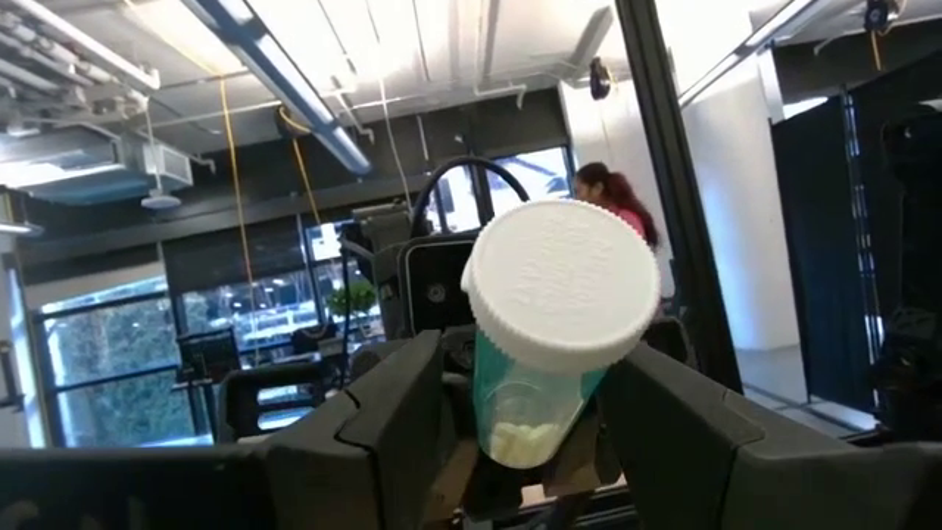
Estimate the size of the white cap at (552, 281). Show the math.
Real span ~ 2.3 cm
Opposite edges: (474, 246), (647, 323)
Span in the image = sqrt((647 - 474)**2 + (323 - 246)**2) = 189 px
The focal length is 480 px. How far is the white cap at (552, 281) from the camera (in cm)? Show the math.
Distance = focal length * real span / span in the image = 480 * 2.3 / 189 = 5.8 cm
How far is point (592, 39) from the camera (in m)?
3.87
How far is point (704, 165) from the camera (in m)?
3.80
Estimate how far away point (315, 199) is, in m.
4.42
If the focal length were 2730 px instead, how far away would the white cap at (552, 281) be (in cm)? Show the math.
Distance = focal length * real span / span in the image = 2730 * 2.3 / 189 = 33.2 cm
